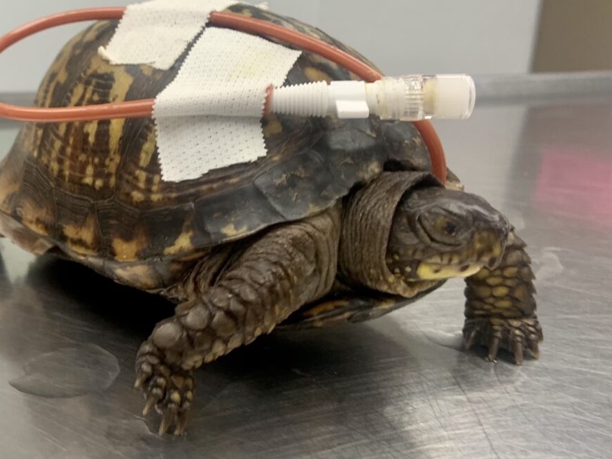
**Question:** Depth of the red rubber tubing located at (149, 104) from the viewer? Tell me briefly.
**Answer:** 27.9 cm.

**Question:** Camera distance of the tube connector located at (380, 98)? Tell me briefly.
**Answer:** That's 27.1 cm.

**Question:** What's the range from the camera to the eastern box turtle located at (248, 224)? Tell me briefly.
**Answer:** I'd say 27.6 cm.

**Question:** How far is the turtle shell located at (127, 173) to the medical tape located at (218, 103)? Tell me briefly.
**Answer:** That's roughly 3.8 cm.

**Question:** what's the real distance the eastern box turtle located at (248, 224) to the tube connector located at (380, 98)
Tell me briefly.
**Answer:** My estimate is 4.7 cm.

**Question:** depth of the medical tape located at (218, 103)
Tell me briefly.
**Answer:** I'd say 27.7 cm.

